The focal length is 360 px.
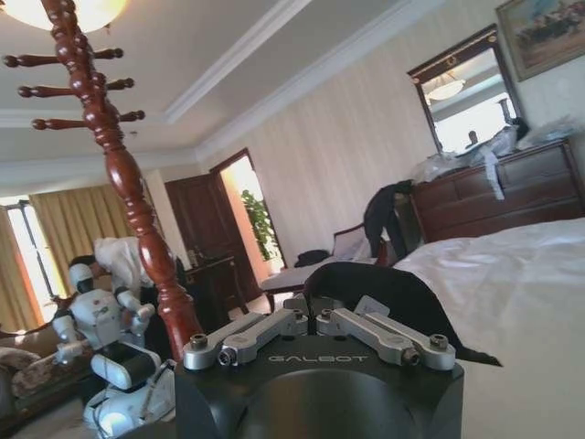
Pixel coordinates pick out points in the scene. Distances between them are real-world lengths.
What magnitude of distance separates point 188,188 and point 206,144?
752 millimetres

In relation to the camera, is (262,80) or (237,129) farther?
(237,129)

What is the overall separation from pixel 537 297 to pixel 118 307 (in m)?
2.618

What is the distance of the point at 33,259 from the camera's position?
439.5cm

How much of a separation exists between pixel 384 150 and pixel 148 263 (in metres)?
3.218

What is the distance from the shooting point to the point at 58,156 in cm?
418.6

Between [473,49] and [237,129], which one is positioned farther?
[237,129]

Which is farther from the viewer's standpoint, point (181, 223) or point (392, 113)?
point (181, 223)

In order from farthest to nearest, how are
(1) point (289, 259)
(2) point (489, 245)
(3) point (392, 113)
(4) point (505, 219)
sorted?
(1) point (289, 259)
(3) point (392, 113)
(4) point (505, 219)
(2) point (489, 245)

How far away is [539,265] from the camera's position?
916 mm

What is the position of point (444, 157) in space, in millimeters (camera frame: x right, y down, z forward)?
(1327, -550, 3032)

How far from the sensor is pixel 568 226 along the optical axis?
3.900 feet

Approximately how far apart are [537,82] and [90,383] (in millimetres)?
4192

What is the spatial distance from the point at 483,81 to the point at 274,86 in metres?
2.209

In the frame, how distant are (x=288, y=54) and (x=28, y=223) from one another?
3.809 m

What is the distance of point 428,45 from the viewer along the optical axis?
10.581 ft

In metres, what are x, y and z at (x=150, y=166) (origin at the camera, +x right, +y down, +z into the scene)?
(-1.937, -0.776, 4.991)

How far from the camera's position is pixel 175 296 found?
0.929 metres

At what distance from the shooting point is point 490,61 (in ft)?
9.549

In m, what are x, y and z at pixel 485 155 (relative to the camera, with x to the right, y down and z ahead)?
(1.477, -0.504, 2.661)

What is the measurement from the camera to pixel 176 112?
4.052m

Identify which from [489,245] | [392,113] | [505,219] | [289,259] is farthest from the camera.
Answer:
[289,259]

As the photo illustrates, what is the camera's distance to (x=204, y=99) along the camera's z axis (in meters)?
3.885
